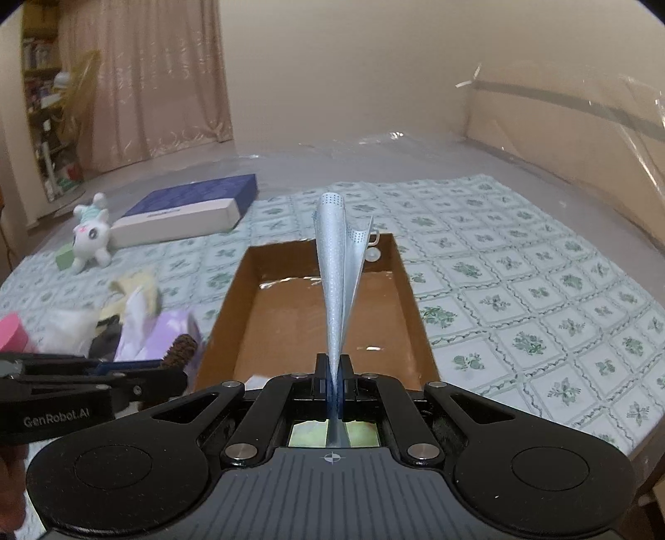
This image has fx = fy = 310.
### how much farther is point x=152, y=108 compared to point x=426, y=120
0.9 ft

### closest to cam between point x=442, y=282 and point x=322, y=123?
point x=442, y=282

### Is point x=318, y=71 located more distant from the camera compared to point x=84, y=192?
no

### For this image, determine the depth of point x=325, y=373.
0.4 ft

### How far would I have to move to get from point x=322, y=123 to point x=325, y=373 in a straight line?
4.8 ft

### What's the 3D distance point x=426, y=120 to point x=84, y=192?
6.8 ft

